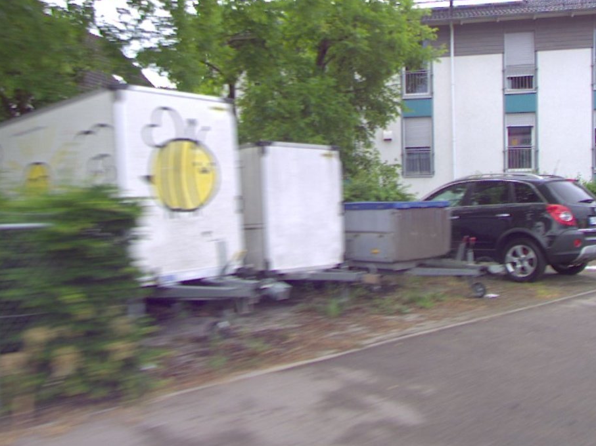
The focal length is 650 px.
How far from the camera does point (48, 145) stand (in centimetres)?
693

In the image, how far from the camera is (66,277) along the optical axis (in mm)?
4155

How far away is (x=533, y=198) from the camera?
10695 mm

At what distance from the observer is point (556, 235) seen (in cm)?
1023

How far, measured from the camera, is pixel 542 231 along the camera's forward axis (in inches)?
408

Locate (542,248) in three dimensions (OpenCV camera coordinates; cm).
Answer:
(381, 37, 1037)

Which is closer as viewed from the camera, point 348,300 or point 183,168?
point 183,168

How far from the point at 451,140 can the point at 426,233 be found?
15.7 meters

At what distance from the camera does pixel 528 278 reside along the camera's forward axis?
10.5 m

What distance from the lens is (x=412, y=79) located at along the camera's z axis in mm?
28242

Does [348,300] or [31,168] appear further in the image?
[348,300]

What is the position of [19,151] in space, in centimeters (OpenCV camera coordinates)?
(-320, -80, 735)

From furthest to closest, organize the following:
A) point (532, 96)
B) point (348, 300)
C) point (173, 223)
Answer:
point (532, 96) → point (348, 300) → point (173, 223)

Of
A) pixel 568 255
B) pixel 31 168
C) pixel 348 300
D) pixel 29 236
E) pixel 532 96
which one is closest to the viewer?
pixel 29 236

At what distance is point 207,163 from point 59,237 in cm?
298

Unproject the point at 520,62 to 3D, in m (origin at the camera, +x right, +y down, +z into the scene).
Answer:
(8.03, -5.61, 23.80)

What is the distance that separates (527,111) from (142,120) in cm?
2037

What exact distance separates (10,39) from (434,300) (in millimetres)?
6412

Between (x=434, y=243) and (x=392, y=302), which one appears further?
(x=434, y=243)

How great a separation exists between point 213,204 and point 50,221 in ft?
9.86

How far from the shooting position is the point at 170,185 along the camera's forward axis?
656cm

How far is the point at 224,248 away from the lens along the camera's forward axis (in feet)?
23.2

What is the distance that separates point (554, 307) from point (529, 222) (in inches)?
104
